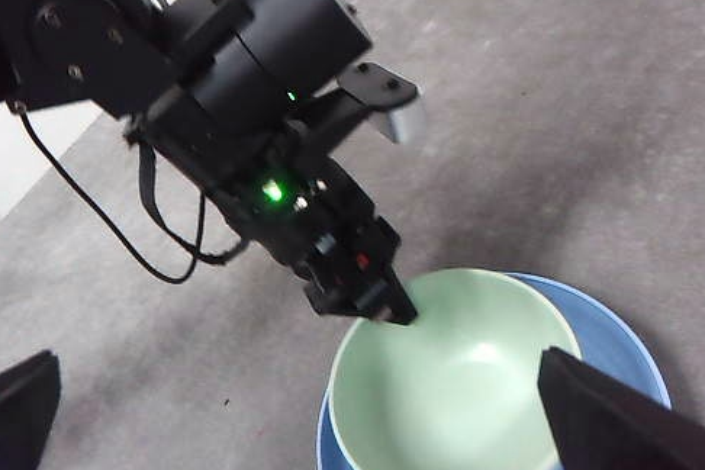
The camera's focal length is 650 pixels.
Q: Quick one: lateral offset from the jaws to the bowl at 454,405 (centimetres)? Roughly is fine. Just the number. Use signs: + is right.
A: 9
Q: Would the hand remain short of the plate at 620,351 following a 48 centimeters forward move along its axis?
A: No.
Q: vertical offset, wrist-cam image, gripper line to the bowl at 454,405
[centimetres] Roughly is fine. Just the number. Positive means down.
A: 18
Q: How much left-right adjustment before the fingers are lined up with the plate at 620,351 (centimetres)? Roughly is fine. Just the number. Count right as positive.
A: 18
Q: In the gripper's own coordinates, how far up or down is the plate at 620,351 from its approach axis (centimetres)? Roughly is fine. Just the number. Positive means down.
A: 13
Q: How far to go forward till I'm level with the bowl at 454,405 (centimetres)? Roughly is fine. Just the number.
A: 22
